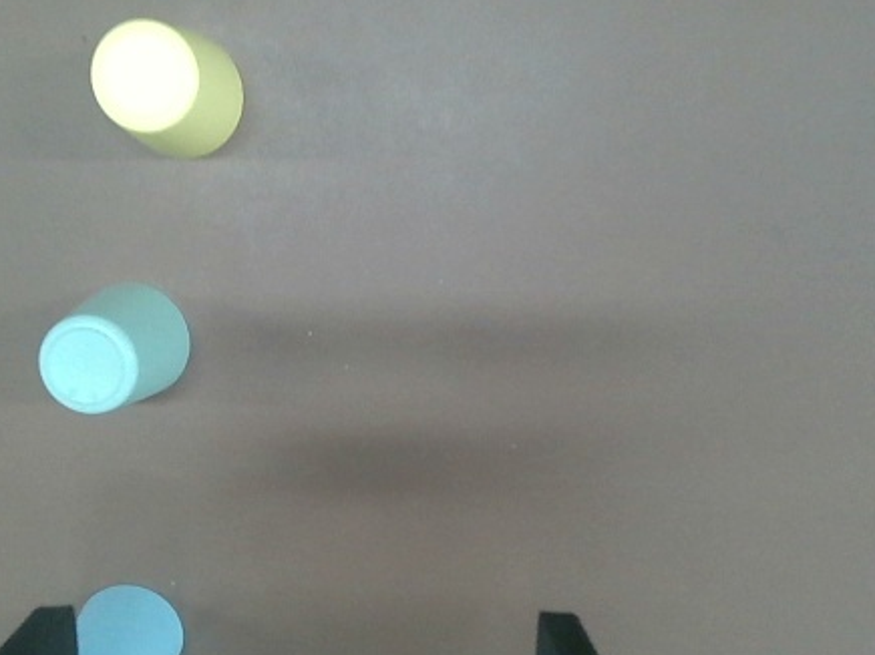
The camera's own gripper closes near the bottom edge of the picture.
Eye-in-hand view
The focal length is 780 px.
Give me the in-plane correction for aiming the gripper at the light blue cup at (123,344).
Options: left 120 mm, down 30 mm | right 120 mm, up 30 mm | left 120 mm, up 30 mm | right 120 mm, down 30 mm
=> left 120 mm, up 30 mm
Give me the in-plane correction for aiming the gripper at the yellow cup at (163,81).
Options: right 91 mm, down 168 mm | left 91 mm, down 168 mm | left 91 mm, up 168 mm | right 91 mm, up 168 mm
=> left 91 mm, up 168 mm
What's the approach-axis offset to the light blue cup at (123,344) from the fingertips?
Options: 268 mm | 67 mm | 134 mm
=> 268 mm
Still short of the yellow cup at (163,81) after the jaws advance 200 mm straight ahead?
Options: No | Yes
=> Yes
